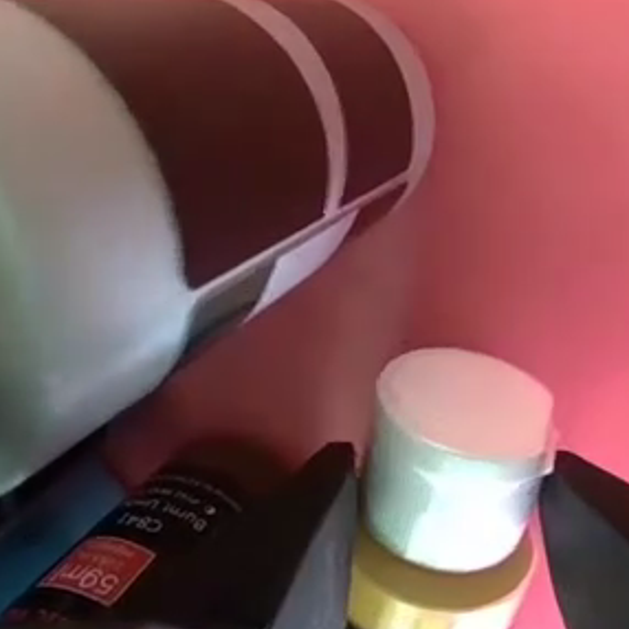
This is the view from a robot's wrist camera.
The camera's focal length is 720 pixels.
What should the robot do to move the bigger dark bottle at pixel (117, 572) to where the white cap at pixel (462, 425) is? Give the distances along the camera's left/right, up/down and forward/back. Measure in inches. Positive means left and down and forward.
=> -2, -1, -1
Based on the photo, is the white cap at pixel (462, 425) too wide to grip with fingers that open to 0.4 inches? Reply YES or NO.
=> YES
